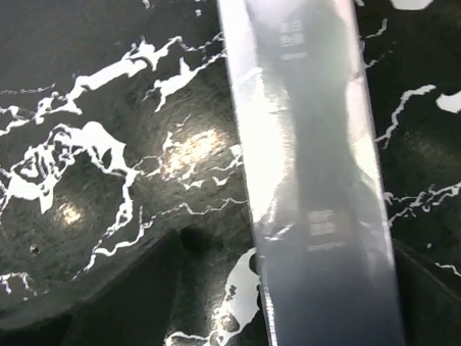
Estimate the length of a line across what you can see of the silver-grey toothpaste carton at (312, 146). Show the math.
Physical size ≈ 3.6 cm
Edges: (243, 157), (374, 137)
Size in the image = √((374 − 243)² + (157 − 137)²) = 133 px
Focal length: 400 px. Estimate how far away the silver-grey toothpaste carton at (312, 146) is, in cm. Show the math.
Distance from the camera = focal length × physical size / size in the image = 400 × 3.6 / 133 = 10.8 cm
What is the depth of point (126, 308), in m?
0.101
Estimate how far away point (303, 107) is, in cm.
10.8
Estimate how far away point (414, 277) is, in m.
0.103
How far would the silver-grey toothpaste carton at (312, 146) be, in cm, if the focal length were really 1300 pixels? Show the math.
Distance from the camera = focal length × physical size / size in the image = 1300 × 3.6 / 133 = 35.2 cm
